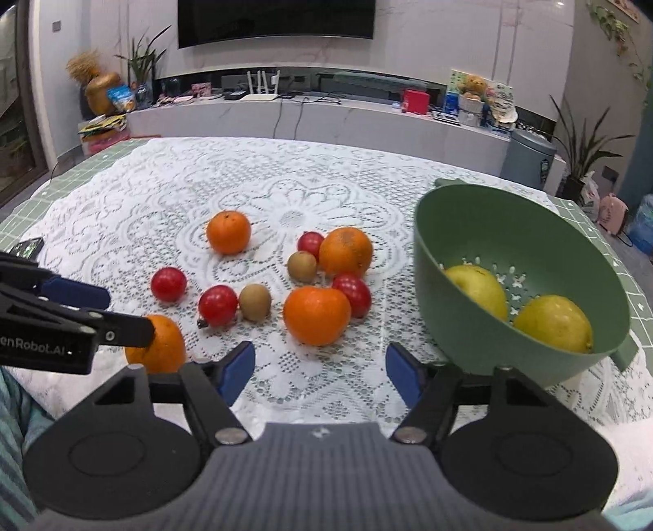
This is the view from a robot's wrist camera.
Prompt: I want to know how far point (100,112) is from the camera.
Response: approx. 61.8 in

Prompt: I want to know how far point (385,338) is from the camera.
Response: approx. 8.9 in

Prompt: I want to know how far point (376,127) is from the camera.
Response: approx. 56.3 in

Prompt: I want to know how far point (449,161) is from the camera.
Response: approx. 56.8 in

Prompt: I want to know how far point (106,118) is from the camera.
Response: approx. 61.1 in

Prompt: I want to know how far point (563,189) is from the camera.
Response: approx. 53.9 in

